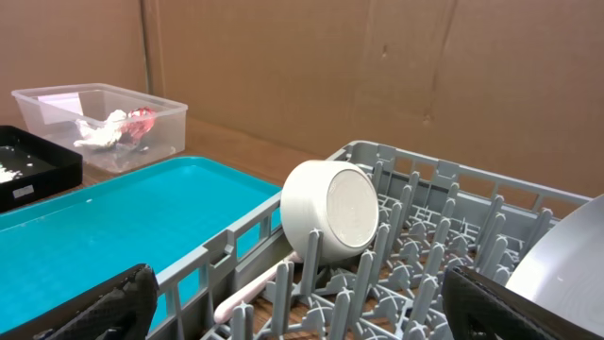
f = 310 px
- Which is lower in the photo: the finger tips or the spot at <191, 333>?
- the spot at <191, 333>
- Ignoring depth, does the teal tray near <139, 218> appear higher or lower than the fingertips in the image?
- higher
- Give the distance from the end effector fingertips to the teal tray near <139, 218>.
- 40.0 cm
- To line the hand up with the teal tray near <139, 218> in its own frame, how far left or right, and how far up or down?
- left: 22.5 cm and down: 16.9 cm
